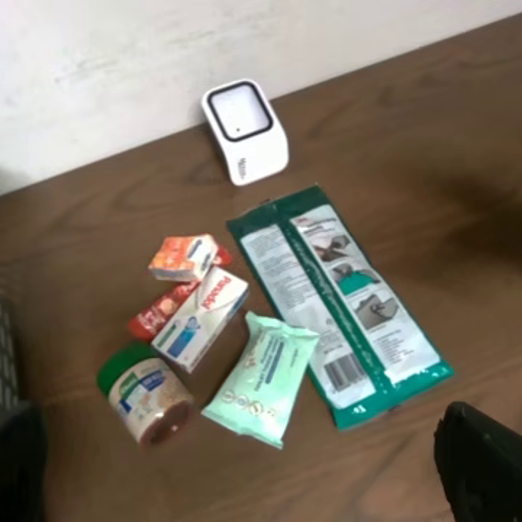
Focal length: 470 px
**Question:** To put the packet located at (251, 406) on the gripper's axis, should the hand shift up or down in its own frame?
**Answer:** Down

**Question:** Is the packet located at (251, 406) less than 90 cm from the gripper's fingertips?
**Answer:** Yes

